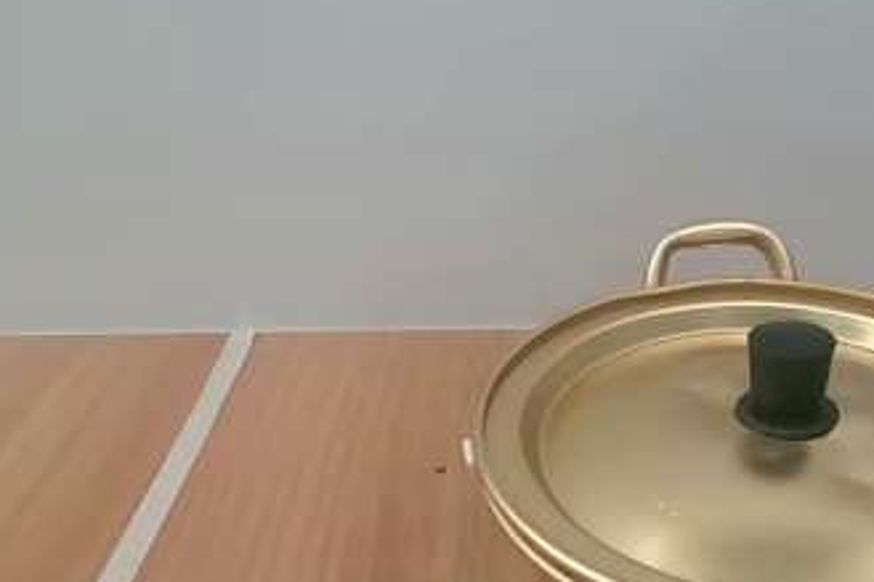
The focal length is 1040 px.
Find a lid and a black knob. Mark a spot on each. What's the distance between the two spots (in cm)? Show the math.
Lid: pixel (747, 455), depth ≈ 26.8 cm
Black knob: pixel (787, 402), depth ≈ 27.4 cm
Offset across the image ≈ 1.8 cm
Depth offset = 27.4 - 26.8 = 0.6 cm
Straight-line distance = √(offset across the image² + depth offset²) = √(1.8² + 0.6²) = 1.9 cm
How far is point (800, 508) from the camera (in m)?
0.252
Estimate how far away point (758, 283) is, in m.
0.351
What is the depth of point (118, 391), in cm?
45.0
